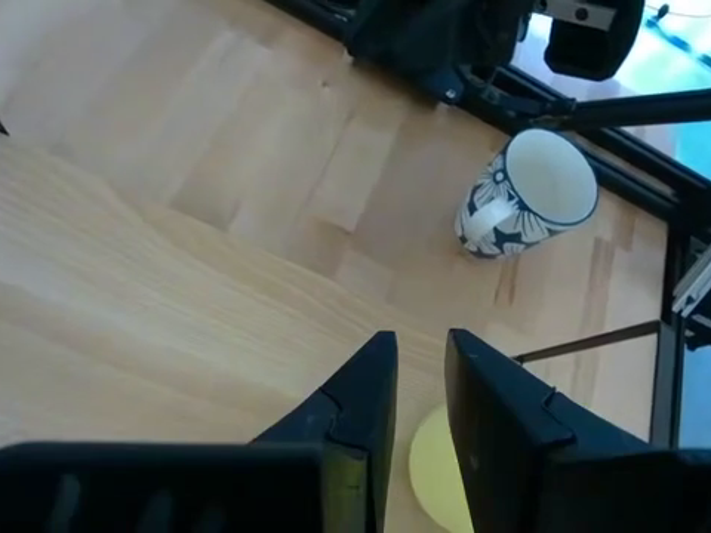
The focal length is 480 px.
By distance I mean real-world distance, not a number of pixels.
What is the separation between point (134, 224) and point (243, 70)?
0.635 feet

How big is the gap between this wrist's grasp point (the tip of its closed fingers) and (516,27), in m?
0.209

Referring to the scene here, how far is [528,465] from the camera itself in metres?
0.059

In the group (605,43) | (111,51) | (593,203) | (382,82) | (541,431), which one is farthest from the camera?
(382,82)

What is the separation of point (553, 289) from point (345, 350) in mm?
231

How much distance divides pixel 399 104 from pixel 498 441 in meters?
0.448

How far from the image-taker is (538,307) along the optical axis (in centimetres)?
43.9

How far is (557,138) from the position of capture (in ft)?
1.234

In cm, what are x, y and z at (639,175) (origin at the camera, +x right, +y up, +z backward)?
(32.2, 10.4, -52.7)

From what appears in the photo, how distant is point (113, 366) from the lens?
291mm

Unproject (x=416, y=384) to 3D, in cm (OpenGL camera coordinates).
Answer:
(4.4, -8.4, -33.8)

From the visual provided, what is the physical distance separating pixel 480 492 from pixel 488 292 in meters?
0.364

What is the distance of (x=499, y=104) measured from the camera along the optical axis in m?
0.479

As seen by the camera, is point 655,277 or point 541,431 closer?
point 541,431

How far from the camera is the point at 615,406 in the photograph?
1.399 feet

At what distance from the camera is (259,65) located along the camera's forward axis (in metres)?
0.446

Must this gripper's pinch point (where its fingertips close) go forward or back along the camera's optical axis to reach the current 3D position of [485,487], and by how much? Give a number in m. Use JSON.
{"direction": "back", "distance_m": 0.032}

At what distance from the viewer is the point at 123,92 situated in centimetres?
39.9

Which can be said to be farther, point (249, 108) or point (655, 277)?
point (655, 277)

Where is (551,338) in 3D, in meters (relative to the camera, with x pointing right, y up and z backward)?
(0.181, -0.066, -0.432)

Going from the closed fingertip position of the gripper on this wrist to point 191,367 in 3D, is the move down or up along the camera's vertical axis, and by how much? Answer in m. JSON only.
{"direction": "down", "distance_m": 0.043}

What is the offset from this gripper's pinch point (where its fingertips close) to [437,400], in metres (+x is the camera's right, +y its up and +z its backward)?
(0.043, -0.075, -0.230)

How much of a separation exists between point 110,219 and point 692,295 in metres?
0.543

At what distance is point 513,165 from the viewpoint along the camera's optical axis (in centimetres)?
35.2

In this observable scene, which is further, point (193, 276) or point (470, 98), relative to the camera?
point (470, 98)

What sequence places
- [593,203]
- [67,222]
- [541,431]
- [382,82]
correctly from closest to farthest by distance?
1. [541,431]
2. [67,222]
3. [593,203]
4. [382,82]

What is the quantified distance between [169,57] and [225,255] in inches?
8.16
